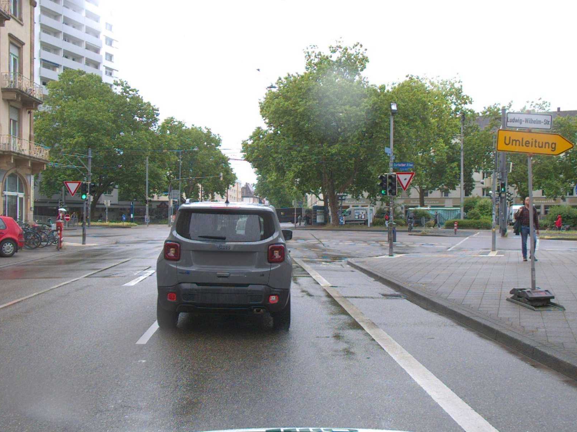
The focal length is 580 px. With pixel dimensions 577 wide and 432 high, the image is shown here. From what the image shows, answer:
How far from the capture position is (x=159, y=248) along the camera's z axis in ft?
23.2

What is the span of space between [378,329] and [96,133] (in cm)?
7739

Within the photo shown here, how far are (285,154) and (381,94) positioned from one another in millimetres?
12180

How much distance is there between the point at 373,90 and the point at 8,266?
165ft

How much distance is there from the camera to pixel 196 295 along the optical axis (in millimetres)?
6972

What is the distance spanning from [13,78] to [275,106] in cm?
3549

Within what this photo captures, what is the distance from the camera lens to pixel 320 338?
731cm

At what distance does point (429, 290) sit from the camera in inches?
449

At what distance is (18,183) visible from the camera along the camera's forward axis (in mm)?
36316

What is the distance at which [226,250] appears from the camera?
683cm

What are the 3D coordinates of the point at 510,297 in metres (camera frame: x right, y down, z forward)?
(3.73, 1.30, 9.83)

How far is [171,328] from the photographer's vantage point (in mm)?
7116

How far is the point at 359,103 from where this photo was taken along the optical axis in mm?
64917

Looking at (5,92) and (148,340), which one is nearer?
(148,340)

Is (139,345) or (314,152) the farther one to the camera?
(314,152)

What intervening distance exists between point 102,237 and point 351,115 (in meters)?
32.8

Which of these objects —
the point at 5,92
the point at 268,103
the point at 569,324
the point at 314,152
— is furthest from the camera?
the point at 268,103

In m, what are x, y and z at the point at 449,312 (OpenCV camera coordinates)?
(2.61, 1.50, 9.50)

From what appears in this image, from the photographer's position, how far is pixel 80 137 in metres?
77.6

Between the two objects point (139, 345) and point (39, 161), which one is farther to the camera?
point (39, 161)

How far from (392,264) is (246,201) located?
10.5m

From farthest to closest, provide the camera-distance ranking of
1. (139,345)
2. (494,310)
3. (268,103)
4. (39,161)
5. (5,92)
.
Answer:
(268,103)
(39,161)
(5,92)
(494,310)
(139,345)

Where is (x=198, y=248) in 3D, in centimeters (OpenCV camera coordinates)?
(-108, 37, 696)
